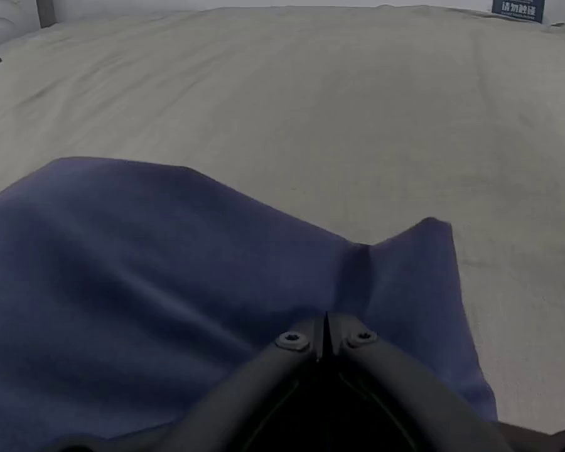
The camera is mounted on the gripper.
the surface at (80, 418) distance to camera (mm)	116
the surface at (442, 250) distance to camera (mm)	147
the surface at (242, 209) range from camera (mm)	173
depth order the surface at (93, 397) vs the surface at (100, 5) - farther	surface at (100, 5)
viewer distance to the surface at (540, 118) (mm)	253
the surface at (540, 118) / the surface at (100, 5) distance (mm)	1611
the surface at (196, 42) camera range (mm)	506
